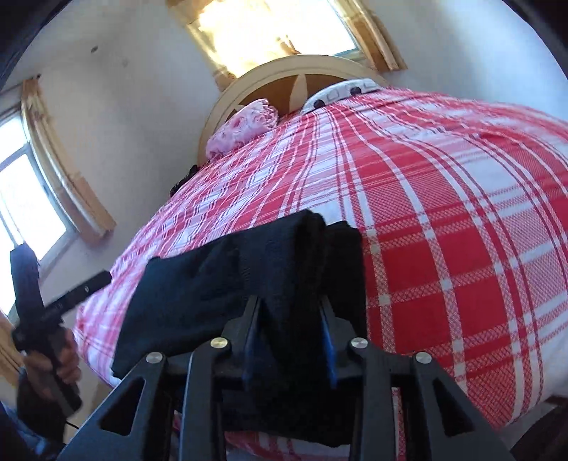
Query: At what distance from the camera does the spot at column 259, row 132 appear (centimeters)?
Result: 126.6
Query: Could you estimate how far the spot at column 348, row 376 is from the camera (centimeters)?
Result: 5.9
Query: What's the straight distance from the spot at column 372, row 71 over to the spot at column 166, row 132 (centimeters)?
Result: 204.5
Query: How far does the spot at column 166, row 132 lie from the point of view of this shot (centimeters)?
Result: 181.2
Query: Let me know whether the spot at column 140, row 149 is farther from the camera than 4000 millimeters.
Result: No.
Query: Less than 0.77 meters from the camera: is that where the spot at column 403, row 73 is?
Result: No.
